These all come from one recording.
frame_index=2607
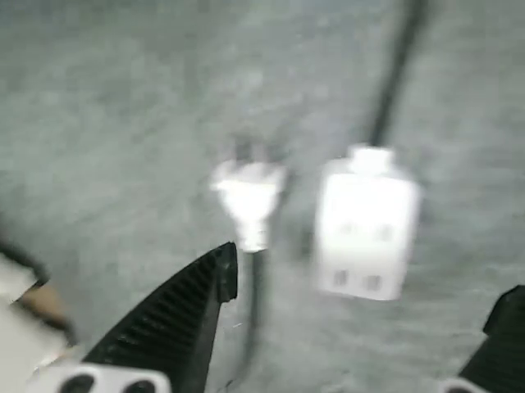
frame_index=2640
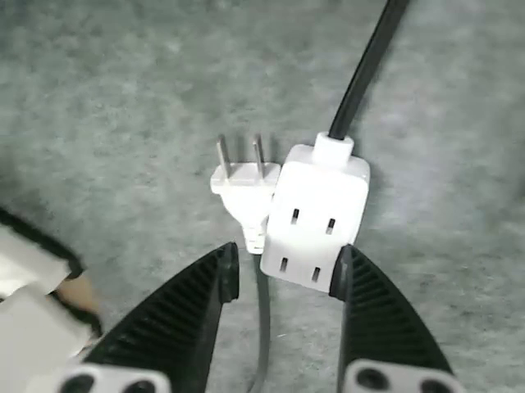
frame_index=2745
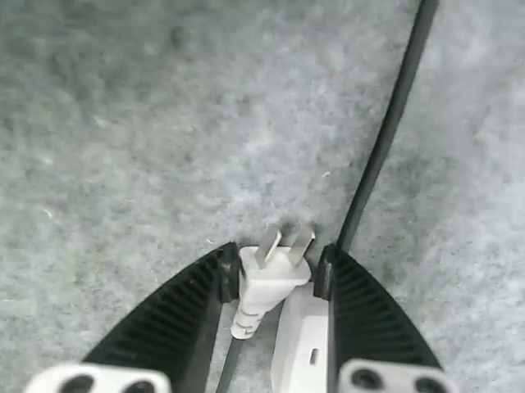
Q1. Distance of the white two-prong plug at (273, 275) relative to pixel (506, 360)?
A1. 0.118 m

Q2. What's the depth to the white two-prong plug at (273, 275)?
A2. 0.120 m

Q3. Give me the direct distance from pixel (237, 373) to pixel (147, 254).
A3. 0.066 m

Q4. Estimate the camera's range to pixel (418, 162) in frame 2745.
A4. 0.120 m

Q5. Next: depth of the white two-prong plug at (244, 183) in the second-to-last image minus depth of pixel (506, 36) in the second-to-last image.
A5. 0.032 m

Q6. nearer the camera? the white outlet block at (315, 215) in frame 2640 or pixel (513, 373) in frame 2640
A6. the white outlet block at (315, 215) in frame 2640

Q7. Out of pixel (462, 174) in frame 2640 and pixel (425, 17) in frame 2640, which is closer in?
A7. pixel (425, 17) in frame 2640

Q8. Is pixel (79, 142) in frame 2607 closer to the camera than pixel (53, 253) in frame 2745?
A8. no

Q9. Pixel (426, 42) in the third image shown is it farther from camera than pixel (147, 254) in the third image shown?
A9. no

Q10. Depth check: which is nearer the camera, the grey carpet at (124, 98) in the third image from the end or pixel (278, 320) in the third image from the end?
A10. the grey carpet at (124, 98) in the third image from the end

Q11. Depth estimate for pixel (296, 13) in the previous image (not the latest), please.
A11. 0.106 m

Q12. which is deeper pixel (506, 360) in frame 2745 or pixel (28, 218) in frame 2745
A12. pixel (506, 360) in frame 2745

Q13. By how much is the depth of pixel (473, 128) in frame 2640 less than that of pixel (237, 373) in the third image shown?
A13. 0.042 m

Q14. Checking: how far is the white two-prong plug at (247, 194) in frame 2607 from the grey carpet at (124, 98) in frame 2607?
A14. 0.057 m

